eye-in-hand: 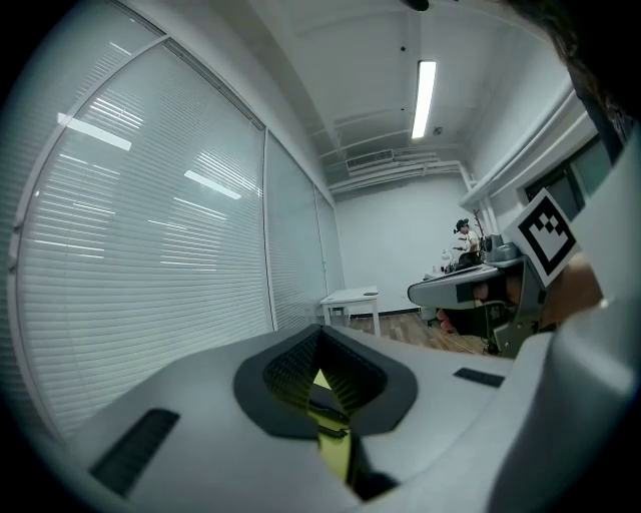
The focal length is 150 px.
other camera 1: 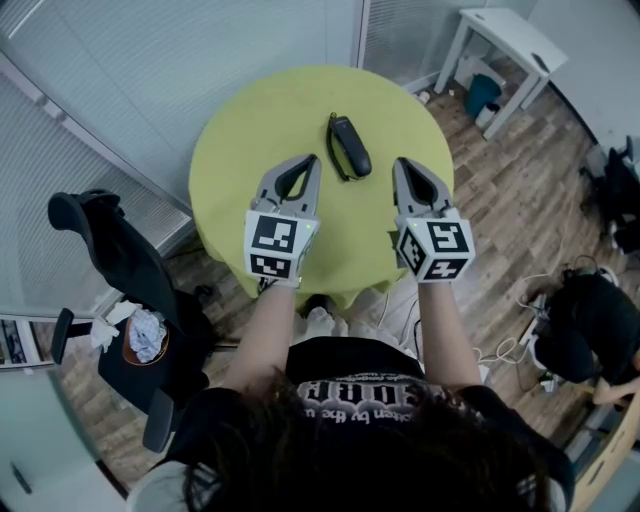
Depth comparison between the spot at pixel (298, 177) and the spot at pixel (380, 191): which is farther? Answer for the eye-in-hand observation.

the spot at pixel (380, 191)

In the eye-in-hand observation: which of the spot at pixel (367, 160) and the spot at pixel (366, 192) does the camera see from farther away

the spot at pixel (366, 192)

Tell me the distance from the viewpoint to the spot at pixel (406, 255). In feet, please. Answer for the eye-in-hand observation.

around 8.6 ft

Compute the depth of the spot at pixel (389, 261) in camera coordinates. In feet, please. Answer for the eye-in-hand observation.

around 8.9 ft

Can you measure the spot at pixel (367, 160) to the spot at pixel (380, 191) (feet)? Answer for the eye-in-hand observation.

around 2.6 ft

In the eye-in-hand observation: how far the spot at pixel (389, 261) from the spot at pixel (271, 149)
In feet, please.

around 8.4 ft

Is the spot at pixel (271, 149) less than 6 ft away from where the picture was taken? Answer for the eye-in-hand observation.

yes

